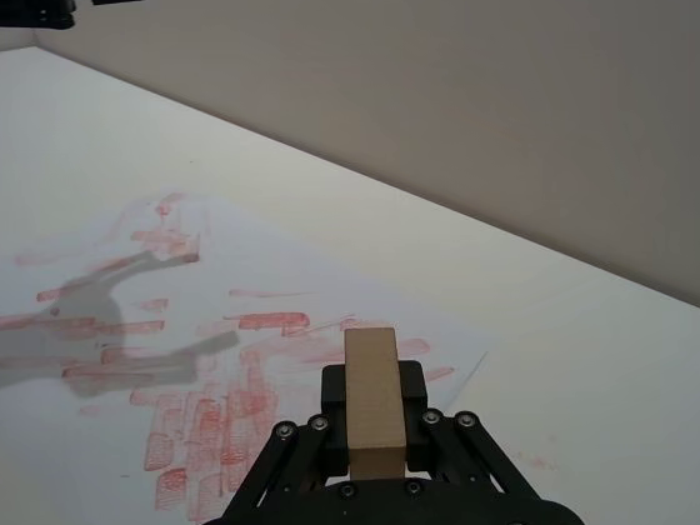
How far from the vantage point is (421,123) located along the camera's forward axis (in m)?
0.39

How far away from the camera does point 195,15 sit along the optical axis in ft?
1.60

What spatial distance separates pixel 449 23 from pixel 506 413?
0.26 m

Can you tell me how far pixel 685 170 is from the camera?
295 millimetres

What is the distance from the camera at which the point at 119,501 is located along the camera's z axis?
21.3 centimetres

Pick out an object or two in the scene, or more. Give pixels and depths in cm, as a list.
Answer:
- stamp (371, 399): 15.2 cm
- paper (211, 328): 29.5 cm

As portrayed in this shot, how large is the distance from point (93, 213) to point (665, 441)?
403 mm

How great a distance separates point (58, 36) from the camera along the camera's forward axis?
663 mm

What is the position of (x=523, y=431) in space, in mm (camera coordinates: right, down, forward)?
(88, 86, 249)

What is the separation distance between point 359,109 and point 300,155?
7.7 centimetres

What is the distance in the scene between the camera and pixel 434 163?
15.86 inches

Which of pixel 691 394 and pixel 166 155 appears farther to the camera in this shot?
pixel 166 155

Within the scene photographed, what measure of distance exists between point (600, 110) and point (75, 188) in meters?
0.40

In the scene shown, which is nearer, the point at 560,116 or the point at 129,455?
the point at 129,455

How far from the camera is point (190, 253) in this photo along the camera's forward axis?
0.35 metres

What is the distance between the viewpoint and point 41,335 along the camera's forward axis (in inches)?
11.19

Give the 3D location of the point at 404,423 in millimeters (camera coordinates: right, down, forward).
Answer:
(16, 48, 147)

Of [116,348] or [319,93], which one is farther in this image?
[319,93]
